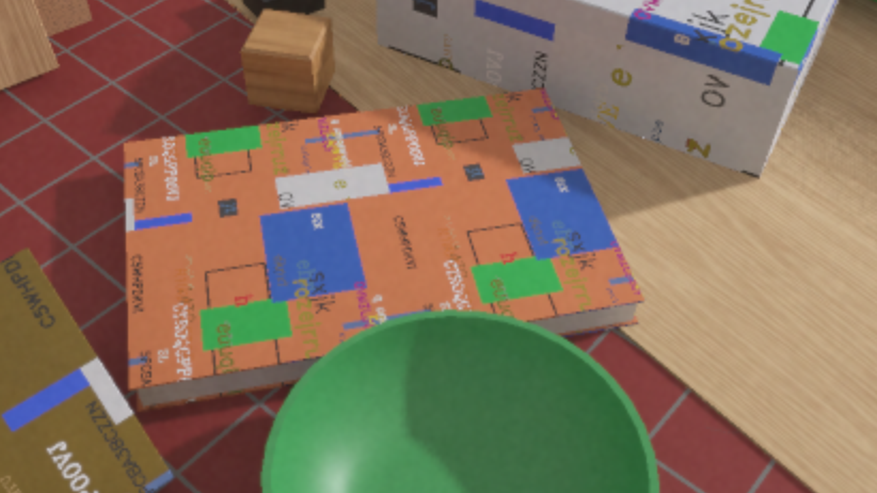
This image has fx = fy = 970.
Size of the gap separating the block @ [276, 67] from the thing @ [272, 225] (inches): 0.7 inches
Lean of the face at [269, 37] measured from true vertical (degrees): 90 deg
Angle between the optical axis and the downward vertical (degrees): 42 deg
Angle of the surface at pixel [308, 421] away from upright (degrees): 30 deg
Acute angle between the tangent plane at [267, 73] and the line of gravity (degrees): 0 deg
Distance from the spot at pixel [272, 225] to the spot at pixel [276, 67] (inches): 3.7 inches
